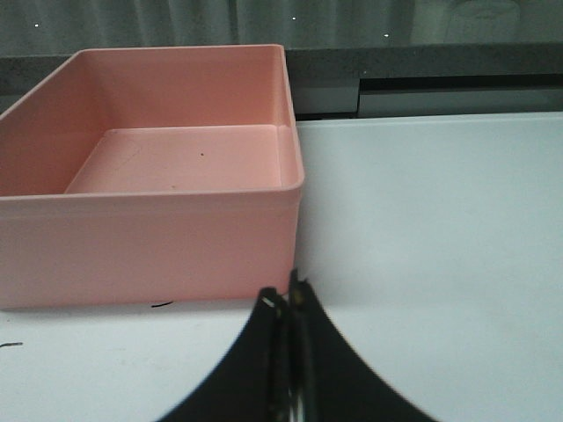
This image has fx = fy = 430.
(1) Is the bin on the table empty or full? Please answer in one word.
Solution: Empty
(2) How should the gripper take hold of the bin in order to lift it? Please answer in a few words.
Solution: Pinch its rim from above
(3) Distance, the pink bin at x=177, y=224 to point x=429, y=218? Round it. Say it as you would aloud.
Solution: nine inches
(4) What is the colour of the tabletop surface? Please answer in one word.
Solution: White
